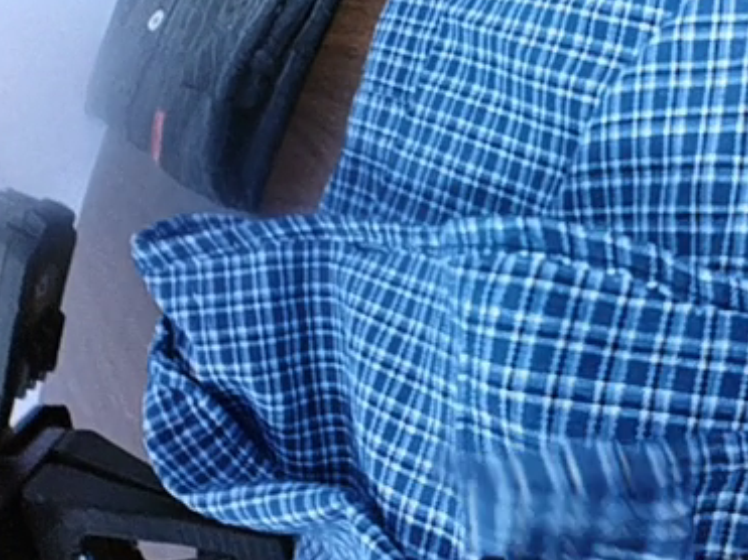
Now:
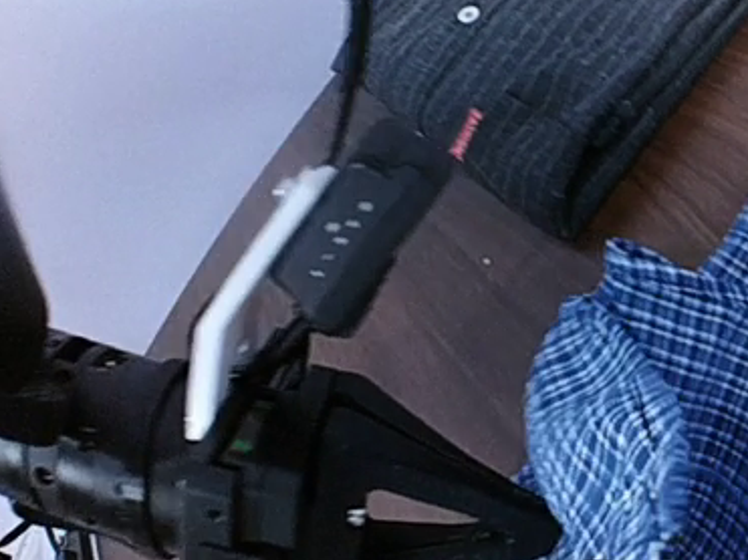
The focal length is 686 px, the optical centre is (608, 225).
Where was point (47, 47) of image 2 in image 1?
out of view
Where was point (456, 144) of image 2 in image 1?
[155, 148]
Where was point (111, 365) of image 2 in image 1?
moved
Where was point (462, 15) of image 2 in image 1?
[151, 22]
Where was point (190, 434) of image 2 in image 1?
out of view
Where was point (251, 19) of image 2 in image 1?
[26, 92]
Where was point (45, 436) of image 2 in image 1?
out of view
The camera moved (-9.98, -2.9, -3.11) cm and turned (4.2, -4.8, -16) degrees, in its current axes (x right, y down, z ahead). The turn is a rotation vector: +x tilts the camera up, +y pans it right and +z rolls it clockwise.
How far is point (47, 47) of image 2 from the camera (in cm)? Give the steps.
In image 1: out of view, so can't triangulate
Depth by eye ≈ 38.0 cm
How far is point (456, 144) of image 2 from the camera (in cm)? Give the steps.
In image 1: (155, 148)
Lens distortion: too large to triangulate
Depth by eye ≈ 31.8 cm
